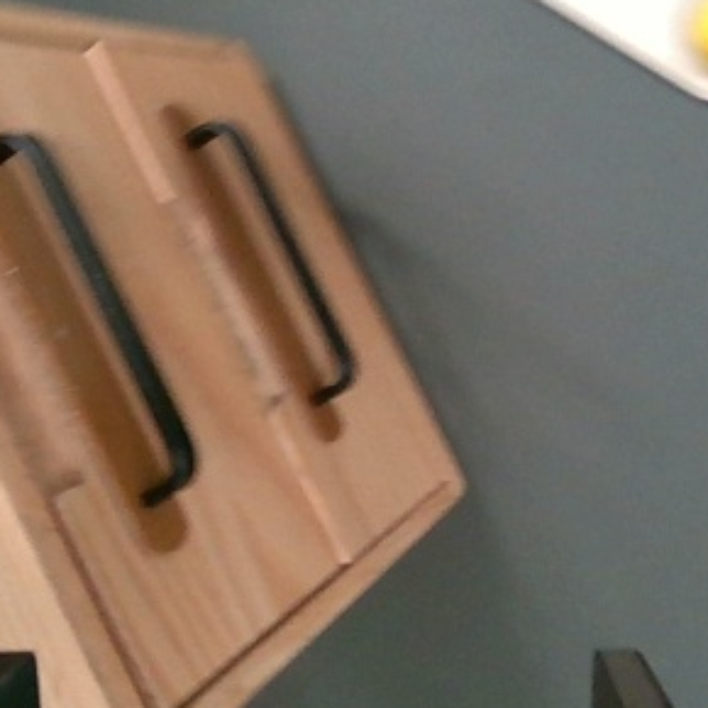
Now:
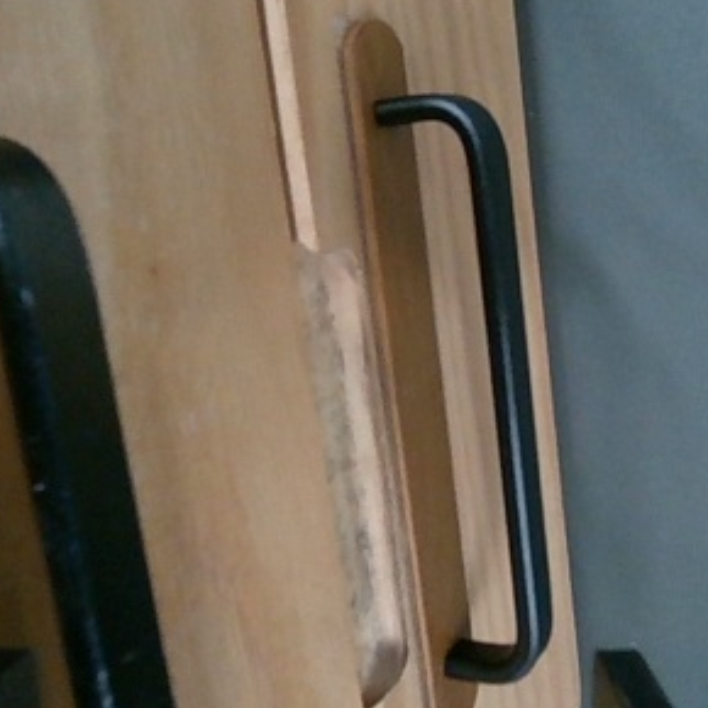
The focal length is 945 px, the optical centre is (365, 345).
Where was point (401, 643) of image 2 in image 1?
[282, 392]
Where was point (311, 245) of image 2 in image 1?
[170, 204]
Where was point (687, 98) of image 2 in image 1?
[367, 105]
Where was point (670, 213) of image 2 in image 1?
[383, 167]
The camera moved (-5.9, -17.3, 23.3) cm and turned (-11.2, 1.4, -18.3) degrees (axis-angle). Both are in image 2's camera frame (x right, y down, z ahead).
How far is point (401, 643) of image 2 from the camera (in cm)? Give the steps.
Same point in image 1: (282, 392)
Lens distortion: small
With the camera's turn undone = (282, 392) rotated by (11.2, -1.4, 18.3) degrees = (277, 177)
Shift in y = 177 - 643 = -466 px
Pixels from centre = 177 - 345 = -168 px
Depth = (focal length * move down - pixels from centre * move ahead) / shift = (945 * (-17.3) - (-168) * 23.3) / (-466) = (-16348.5 - (-3914.4)) / (-466) = -12434.1 / (-466) = 26.7 cm
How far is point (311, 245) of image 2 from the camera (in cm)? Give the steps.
Same point in image 1: (170, 204)
Lens distortion: small
With the camera's turn undone = (170, 204) rotated by (11.2, -1.4, 18.3) degrees = (222, -54)
Shift in y = -54 - 245 = -299 px
Pixels from centre = -54 - 345 = -399 px
Depth = (focal length * move down - pixels from centre * move ahead) / shift = (945 * (-17.3) - (-399) * 23.3) / (-299) = (-16348.5 - (-9296.7)) / (-299) = -7051.8 / (-299) = 23.6 cm
